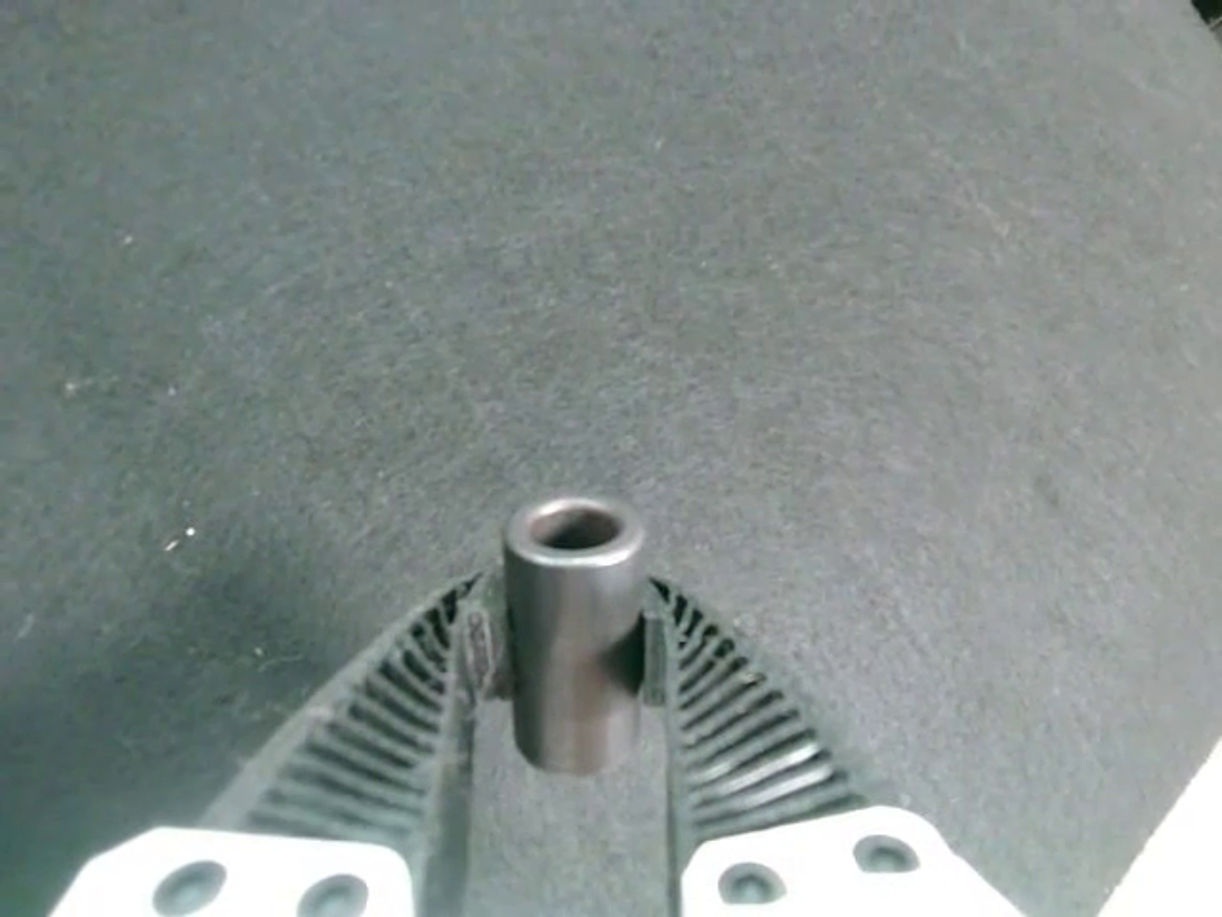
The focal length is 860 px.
the dark metal sleeve_width = 18 millimetres
the dark metal sleeve long side = 41 millimetres
measured depth of the dark metal sleeve = 119 millimetres
